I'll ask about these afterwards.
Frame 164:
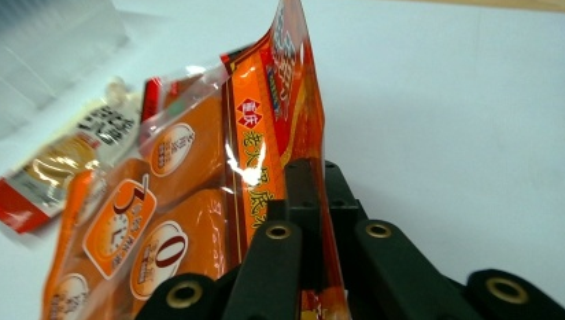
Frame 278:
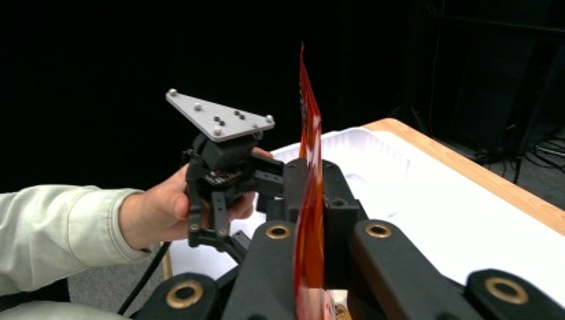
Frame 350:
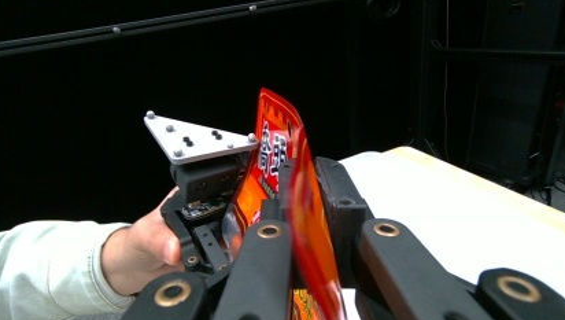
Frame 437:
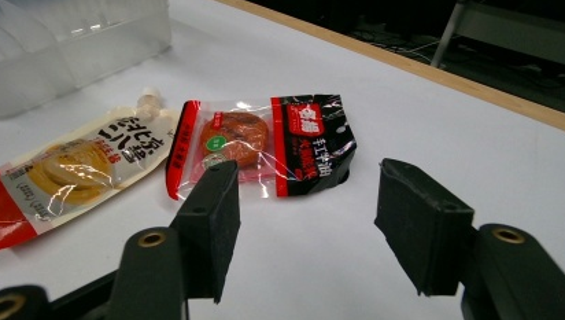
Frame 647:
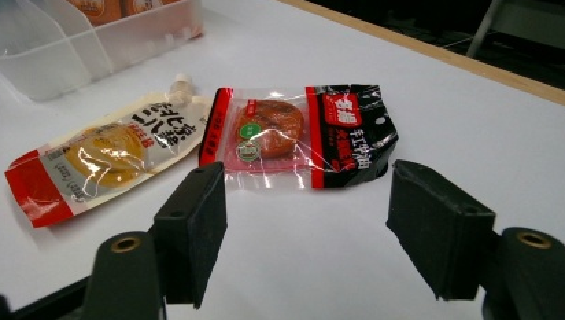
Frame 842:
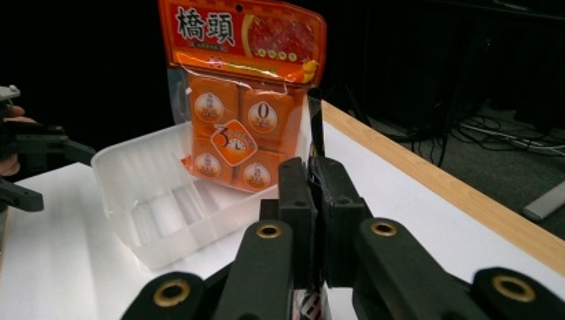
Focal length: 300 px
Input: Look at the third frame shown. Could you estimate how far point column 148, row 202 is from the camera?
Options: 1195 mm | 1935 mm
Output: 1195 mm
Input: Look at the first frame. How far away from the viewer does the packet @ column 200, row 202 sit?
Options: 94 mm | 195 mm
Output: 195 mm
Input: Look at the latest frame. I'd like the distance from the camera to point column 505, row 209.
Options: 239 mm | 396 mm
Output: 396 mm
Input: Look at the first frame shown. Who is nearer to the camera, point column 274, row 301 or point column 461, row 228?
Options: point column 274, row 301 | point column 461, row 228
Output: point column 274, row 301
